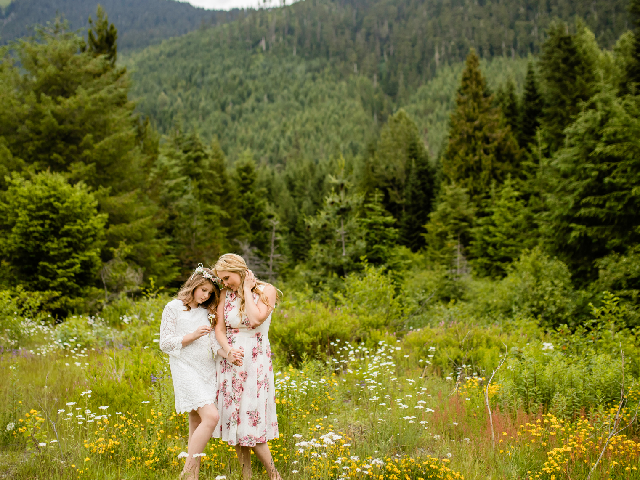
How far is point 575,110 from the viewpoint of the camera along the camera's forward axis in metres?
24.9

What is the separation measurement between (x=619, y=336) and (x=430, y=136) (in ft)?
224

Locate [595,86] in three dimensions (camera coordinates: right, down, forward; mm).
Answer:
(12595, -7058, 20707)

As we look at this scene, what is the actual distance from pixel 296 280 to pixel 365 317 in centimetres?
819

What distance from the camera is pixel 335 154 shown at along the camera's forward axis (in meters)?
75.5

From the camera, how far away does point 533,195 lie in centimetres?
2193

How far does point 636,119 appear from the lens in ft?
41.1

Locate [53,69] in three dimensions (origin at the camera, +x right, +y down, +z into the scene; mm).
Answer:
(-11154, -7118, 17204)

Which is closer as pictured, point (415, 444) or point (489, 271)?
point (415, 444)

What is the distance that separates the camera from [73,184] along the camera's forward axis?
16481 mm

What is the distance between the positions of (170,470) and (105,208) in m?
15.7

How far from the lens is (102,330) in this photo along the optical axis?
9.09 meters

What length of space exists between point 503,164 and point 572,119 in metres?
4.90

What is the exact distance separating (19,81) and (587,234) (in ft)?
72.8

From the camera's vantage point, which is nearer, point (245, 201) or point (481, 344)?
point (481, 344)

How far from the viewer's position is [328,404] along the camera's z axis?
17.8ft

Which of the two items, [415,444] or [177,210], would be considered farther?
[177,210]

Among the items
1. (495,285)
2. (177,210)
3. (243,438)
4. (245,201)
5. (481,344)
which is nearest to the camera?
(243,438)

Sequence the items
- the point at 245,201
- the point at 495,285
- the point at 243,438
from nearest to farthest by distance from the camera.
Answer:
the point at 243,438 < the point at 495,285 < the point at 245,201

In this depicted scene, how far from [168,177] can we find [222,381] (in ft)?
82.3

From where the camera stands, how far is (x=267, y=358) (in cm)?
356

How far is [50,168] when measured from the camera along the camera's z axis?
52.3 feet

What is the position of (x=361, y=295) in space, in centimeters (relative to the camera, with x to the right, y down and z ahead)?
(105, 143, 1108)
